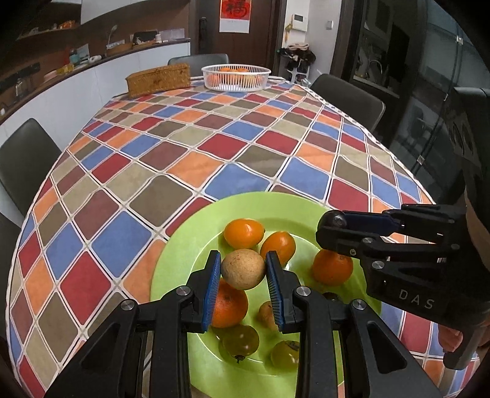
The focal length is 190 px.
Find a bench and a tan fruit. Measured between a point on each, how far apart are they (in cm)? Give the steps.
Bench: at (214, 147), depth ≈ 31.0 cm
Tan fruit: at (243, 268), depth ≈ 10.8 cm
Difference across the image ≈ 14.9 cm
Depth difference = 31.0 - 10.8 = 20.2 cm
Distance = sqrt(difference across the image^2 + depth difference^2) = sqrt(14.9^2 + 20.2^2) = 25.1 cm
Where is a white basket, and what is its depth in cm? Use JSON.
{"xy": [235, 78], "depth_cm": 51.5}
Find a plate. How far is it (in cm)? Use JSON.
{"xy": [183, 245], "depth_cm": 16.9}
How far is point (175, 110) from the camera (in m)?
0.427
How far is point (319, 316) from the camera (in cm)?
6.2
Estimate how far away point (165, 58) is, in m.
1.126
